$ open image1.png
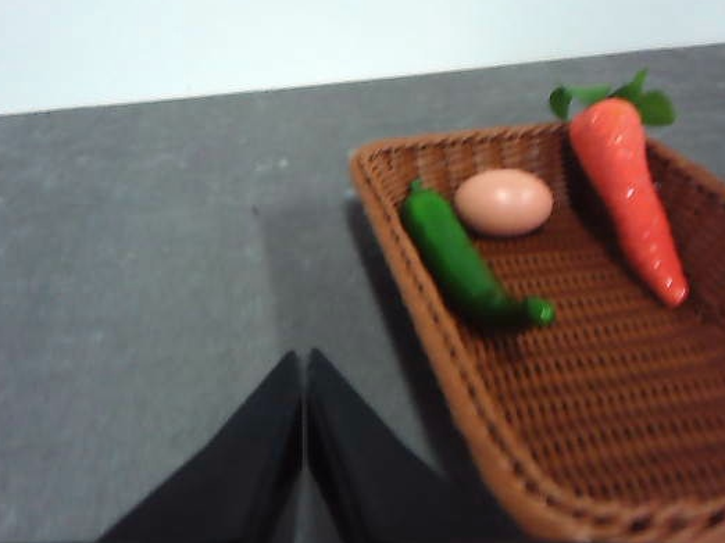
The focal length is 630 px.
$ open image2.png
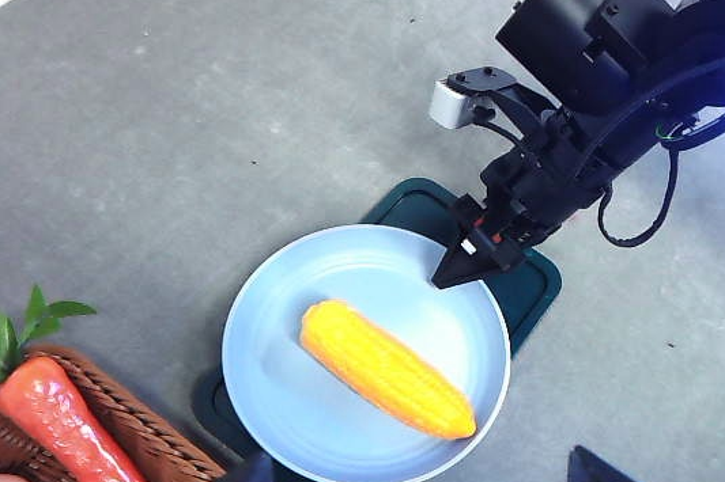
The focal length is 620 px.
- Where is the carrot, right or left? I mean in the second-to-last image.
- Right.
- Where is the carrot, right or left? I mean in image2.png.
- Left.
